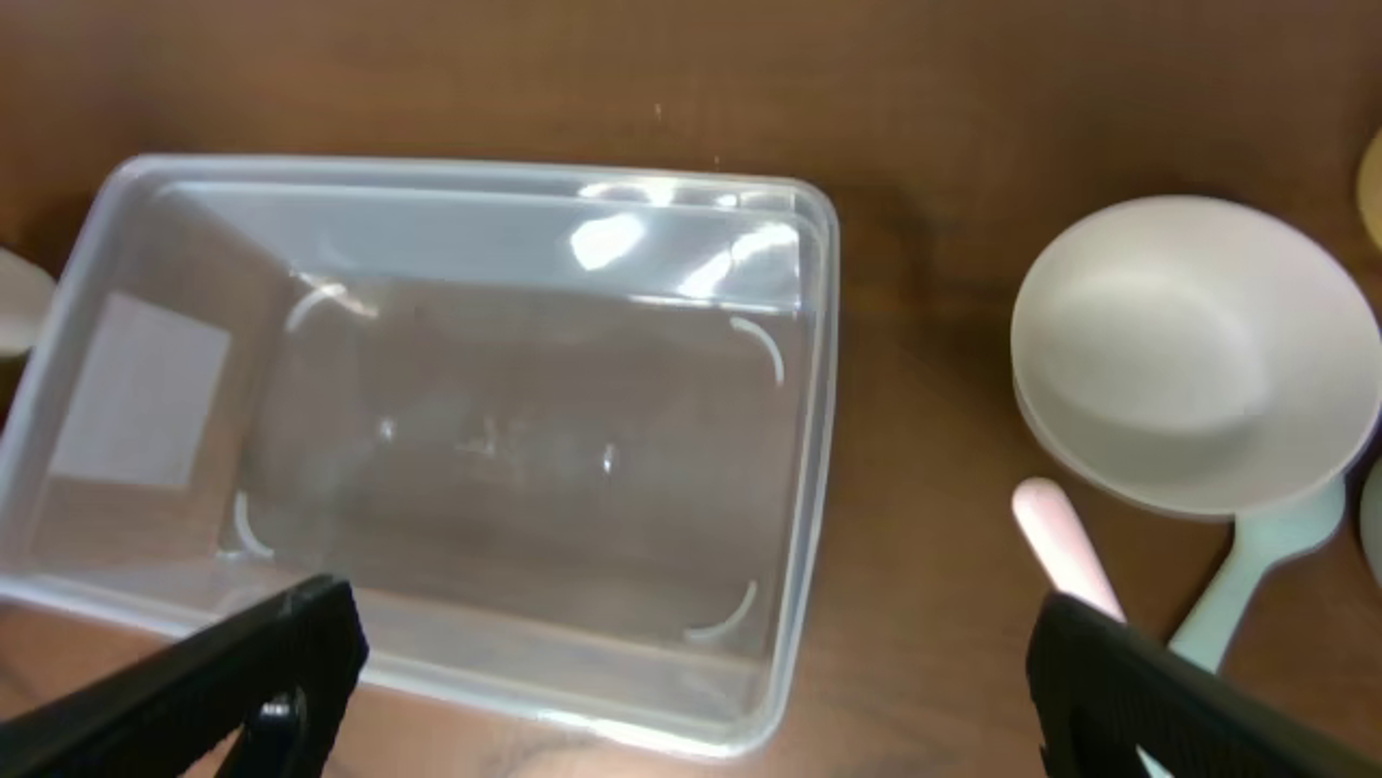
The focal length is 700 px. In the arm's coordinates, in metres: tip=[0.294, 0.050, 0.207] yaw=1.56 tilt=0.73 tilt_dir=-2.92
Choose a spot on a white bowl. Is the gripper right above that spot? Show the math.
White bowl: at (1197, 344)
Spot straight below the gripper: (786, 603)
Error right in the picture ~ 0.176 m
Error up in the picture ~ 0.107 m
Picture right, in the arm's axes = (cos(yaw), sin(yaw)) = (cos(1.56), sin(1.56)) = (0.011, 1.000)
Picture up, in the arm's axes = (-sin(yaw), cos(yaw)) = (-1.000, 0.011)
Move = error right * picture right + error up * picture up = 0.176 * (0.011, 1.000) + 0.107 * (-1.000, 0.011) = (-0.105, 0.177) m
Target = tip + move = (0.294, 0.050) + (-0.105, 0.177) = (0.189, 0.227) m
Distance to move = sqrt((-0.105)**2 + 0.177**2) = 0.206 m
Lined up (within 0.02 m)? 0.206 >= 0.02, so no
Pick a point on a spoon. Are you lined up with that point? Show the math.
Spoon: at (1279, 532)
Spot straight below the gripper: (786, 603)
Error right in the picture ~ 0.190 m
Error up in the picture ~ 0.028 m
Picture right, in the arm's axes = (cos(yaw), sin(yaw)) = (cos(1.56), sin(1.56)) = (0.011, 1.000)
Picture up, in the arm's axes = (-sin(yaw), cos(yaw)) = (-1.000, 0.011)
Move = error right * picture right + error up * picture up = 0.190 * (0.011, 1.000) + 0.028 * (-1.000, 0.011) = (-0.026, 0.190) m
Target = tip + move = (0.294, 0.050) + (-0.026, 0.190) = (0.268, 0.240) m
Distance to move = sqrt((-0.026)**2 + 0.190**2) = 0.192 m
Lined up (within 0.02 m)? 0.192 >= 0.02, so no
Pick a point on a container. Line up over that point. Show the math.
Container: at (443, 379)
Spot straight below the gripper: (786, 603)
Error right in the picture ~ -0.171 m
Error up in the picture ~ 0.107 m
Picture right, in the arm's axes = (cos(yaw), sin(yaw)) = (cos(1.56), sin(1.56)) = (0.011, 1.000)
Picture up, in the arm's axes = (-sin(yaw), cos(yaw)) = (-1.000, 0.011)
Move = error right * picture right + error up * picture up = -0.171 * (0.011, 1.000) + 0.107 * (-1.000, 0.011) = (-0.109, -0.170) m
Target = tip + move = (0.294, 0.050) + (-0.109, -0.170) = (0.185, -0.120) m
Distance to move = sqrt((-0.109)**2 + (-0.170)**2) = 0.202 m
Lined up to begin with (within 0.02 m)? 0.202 >= 0.02, so no
